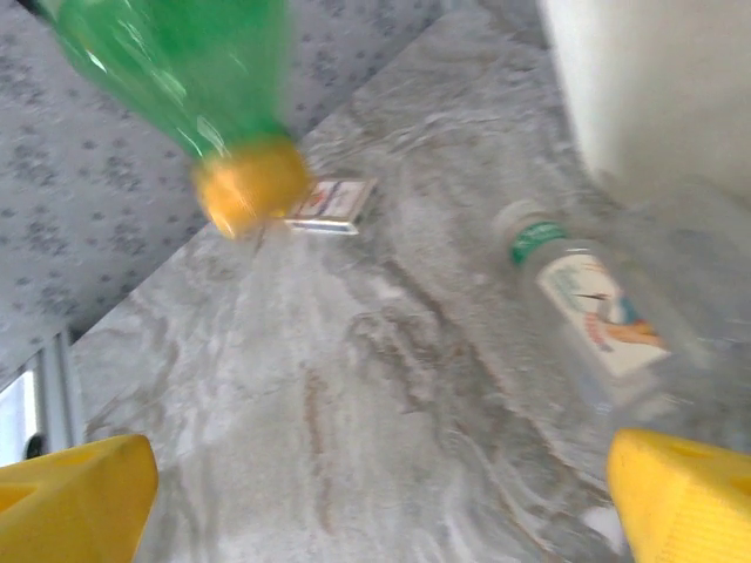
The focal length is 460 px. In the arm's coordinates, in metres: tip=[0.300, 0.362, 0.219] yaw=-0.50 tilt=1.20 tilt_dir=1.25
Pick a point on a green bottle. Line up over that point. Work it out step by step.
Green bottle: at (196, 65)
Spot straight below the gripper: below the image
Gap right in the image ≈ -0.022 m
Gap up in the image ≈ 0.082 m
Image right, in the arm's axes = (cos(yaw), sin(yaw)) = (cos(-0.50), sin(-0.50)) = (0.878, -0.479)
Image up, in the arm's axes = (-sin(yaw), cos(yaw)) = (0.479, 0.878)
Move = gap right × image right + gap up × image up = -0.022 × (0.878, -0.479) + 0.082 × (0.479, 0.878) = (0.020, 0.083) m
Target = tip + move = (0.300, 0.362) + (0.020, 0.083) = (0.320, 0.445) m
Distance to move = √(0.020² + 0.083²) = 0.085 m
Already lined up (within 0.02 m)? 0.085 ≥ 0.02, so no
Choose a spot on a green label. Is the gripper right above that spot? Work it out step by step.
Green label: at (538, 233)
Spot straight below the gripper: below the image
Gap right in the image ≈ 0.048 m
Gap up in the image ≈ 0.180 m
Image right, in the arm's axes = (cos(yaw), sin(yaw)) = (cos(-0.50), sin(-0.50)) = (0.878, -0.479)
Image up, in the arm's axes = (-sin(yaw), cos(yaw)) = (0.479, 0.878)
Move = gap right × image right + gap up × image up = 0.048 × (0.878, -0.479) + 0.180 × (0.479, 0.878) = (0.128, 0.135) m
Target = tip + move = (0.300, 0.362) + (0.128, 0.135) = (0.428, 0.497) m
Distance to move = √(0.128² + 0.135²) = 0.186 m
Lined up (within 0.02 m)? 0.186 ≥ 0.02, so no
